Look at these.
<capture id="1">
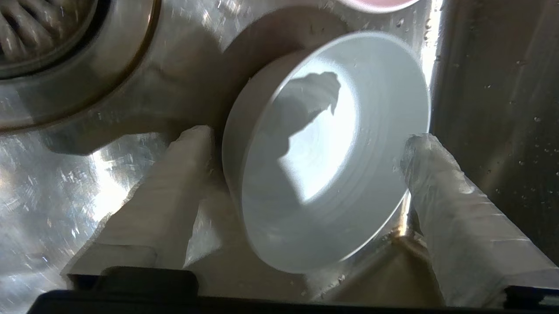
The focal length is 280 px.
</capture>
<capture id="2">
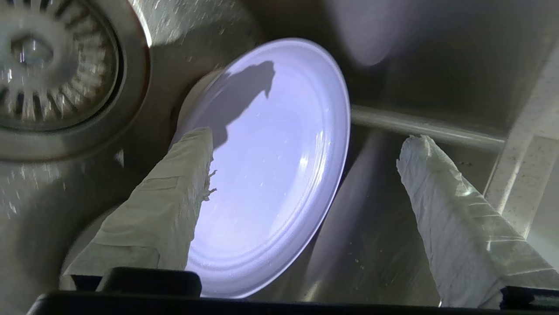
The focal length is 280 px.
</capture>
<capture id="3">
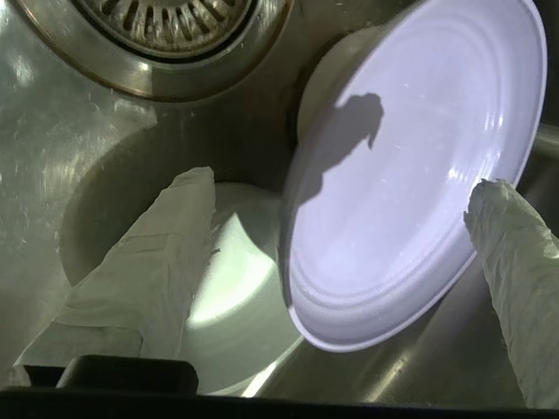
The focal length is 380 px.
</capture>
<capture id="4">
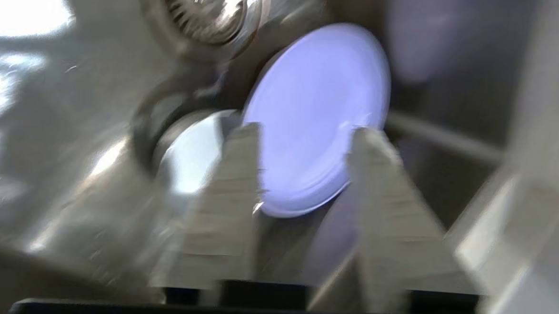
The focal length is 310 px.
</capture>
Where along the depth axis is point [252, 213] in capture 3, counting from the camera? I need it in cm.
around 21.0 centimetres
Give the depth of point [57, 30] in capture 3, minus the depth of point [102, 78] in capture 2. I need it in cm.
-3.2 centimetres
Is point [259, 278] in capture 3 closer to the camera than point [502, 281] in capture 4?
yes
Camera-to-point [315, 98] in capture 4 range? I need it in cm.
around 34.2 centimetres
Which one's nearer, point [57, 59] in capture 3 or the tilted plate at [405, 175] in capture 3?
point [57, 59] in capture 3
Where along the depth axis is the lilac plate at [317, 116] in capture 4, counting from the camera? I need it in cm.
around 35.3 centimetres
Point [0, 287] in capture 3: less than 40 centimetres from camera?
yes
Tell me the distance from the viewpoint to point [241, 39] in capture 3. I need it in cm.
around 18.4 centimetres
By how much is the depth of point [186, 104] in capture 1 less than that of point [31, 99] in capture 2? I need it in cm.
2.4 centimetres
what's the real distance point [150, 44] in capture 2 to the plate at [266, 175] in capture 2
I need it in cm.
around 13.7 centimetres
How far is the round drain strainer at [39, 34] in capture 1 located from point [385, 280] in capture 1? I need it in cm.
around 30.0 centimetres
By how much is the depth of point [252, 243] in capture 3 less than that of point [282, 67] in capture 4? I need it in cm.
8.1 centimetres
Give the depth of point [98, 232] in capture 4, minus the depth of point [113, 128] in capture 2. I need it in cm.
8.8 centimetres
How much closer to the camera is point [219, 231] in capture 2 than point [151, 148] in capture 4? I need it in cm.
6.2 centimetres
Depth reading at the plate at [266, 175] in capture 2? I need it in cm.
around 25.8 centimetres
